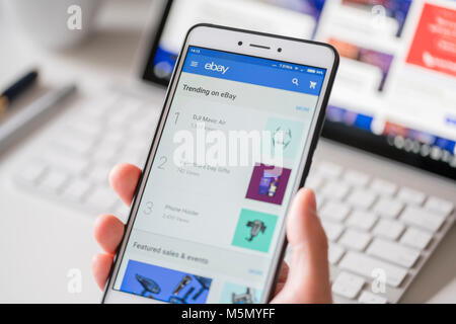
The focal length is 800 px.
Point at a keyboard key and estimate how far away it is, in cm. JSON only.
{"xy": [371, 265], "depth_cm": 40.2}
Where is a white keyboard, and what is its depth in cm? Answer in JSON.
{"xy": [91, 152], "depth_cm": 46.0}
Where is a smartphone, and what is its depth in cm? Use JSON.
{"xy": [224, 168], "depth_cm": 36.7}
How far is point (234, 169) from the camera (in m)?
0.37
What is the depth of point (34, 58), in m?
0.55
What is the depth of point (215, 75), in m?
0.38
